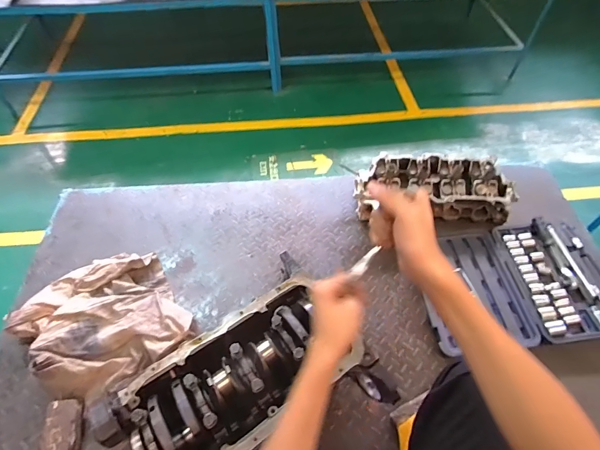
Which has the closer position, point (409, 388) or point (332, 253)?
point (409, 388)

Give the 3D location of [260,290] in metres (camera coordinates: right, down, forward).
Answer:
(-0.113, 0.192, 1.025)

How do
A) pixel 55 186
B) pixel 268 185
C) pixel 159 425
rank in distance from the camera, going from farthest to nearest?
pixel 55 186 > pixel 268 185 > pixel 159 425

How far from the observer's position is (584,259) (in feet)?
3.226

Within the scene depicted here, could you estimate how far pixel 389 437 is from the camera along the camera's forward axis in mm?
798

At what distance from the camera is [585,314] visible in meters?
0.892

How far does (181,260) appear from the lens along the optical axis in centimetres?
109.7

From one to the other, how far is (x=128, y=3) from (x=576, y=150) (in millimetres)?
2930

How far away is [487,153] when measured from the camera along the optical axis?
2140 millimetres

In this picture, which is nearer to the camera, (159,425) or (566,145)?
(159,425)

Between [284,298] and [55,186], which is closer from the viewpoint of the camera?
[284,298]

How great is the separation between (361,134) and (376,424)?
6.128ft

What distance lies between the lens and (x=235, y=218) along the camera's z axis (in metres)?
1.179

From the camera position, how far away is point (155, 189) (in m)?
1.236

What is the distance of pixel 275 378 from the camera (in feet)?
2.143

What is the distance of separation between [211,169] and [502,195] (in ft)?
5.293

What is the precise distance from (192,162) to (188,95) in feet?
2.495

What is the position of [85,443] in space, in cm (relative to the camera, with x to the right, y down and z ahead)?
(-49.2, 50.2, 82.0)

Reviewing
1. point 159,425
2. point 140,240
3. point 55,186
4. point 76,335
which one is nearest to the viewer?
point 159,425

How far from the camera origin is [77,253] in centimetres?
110.7

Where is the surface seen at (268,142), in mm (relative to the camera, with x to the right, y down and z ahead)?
(-201, -538, 2266)

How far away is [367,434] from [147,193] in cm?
100.9

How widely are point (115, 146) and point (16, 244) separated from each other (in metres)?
0.894
